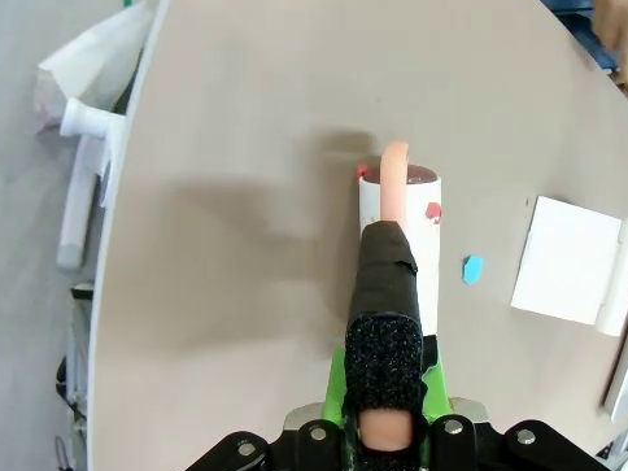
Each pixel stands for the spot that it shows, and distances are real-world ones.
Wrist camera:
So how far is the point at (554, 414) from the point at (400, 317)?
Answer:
557 mm
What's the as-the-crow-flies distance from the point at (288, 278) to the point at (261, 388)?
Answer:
67 mm
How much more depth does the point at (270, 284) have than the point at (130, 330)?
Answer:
39 mm
